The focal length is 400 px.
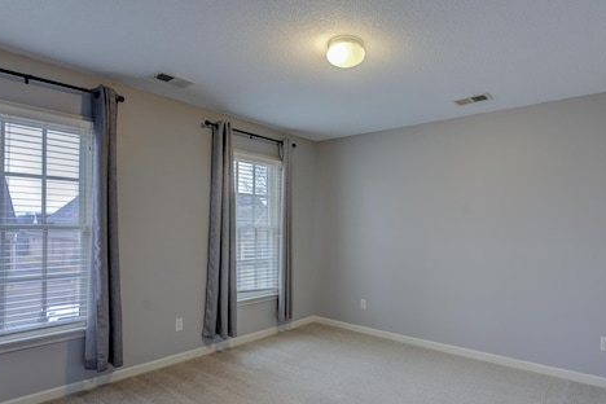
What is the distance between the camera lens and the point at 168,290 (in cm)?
378

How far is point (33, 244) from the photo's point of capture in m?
2.99

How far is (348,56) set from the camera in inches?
101

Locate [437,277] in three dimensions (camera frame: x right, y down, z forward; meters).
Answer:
(1.47, 0.83, 4.24)

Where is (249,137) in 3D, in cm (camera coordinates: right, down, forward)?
(-60, -72, 462)

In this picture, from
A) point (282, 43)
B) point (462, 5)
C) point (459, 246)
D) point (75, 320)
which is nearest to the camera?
point (462, 5)

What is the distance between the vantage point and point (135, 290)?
11.6 feet

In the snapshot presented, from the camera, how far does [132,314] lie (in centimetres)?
351

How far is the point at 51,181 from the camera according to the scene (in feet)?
10.2

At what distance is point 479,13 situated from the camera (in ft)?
7.33

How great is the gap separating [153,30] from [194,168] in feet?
5.37

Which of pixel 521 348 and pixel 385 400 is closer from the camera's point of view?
pixel 385 400

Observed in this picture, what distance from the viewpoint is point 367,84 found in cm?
333

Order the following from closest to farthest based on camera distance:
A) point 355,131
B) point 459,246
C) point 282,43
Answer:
point 282,43 → point 459,246 → point 355,131

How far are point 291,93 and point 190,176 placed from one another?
1.29 metres

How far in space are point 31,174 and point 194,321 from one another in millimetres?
1929

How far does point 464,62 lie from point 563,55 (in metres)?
0.64

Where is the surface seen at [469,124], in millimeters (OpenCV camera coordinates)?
(1724, -788, 4083)

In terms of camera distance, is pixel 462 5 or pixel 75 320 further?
pixel 75 320

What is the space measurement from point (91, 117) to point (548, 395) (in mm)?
4305

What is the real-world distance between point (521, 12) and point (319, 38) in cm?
116

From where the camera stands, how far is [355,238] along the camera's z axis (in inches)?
196

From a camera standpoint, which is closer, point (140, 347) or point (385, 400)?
point (385, 400)
